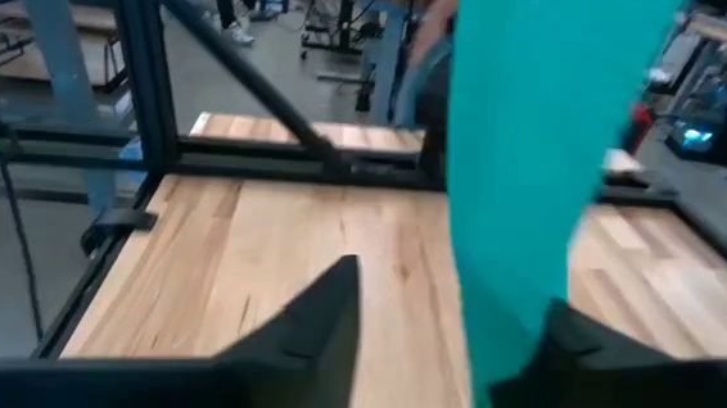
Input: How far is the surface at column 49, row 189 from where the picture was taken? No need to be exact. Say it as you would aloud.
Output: Five feet
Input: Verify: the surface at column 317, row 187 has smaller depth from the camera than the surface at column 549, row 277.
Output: No
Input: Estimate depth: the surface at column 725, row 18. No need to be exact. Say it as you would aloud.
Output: Ten feet
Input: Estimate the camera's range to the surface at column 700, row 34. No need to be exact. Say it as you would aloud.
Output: Ten feet
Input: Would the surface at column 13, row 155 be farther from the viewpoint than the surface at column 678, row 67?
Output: No
